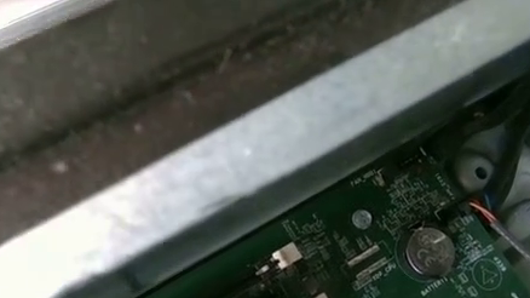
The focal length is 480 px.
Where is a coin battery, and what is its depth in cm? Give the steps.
Location: (428, 252)
Endpoints: (430, 227), (430, 278)
Apparent span = 278 - 227 = 51 px
Physical span ≈ 2.0 cm
Depth = focal length * physical span / apparent span = 480 * 2.0 / 51 = 18.8 cm
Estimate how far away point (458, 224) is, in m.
0.196
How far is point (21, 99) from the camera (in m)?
0.034
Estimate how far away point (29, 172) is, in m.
0.034
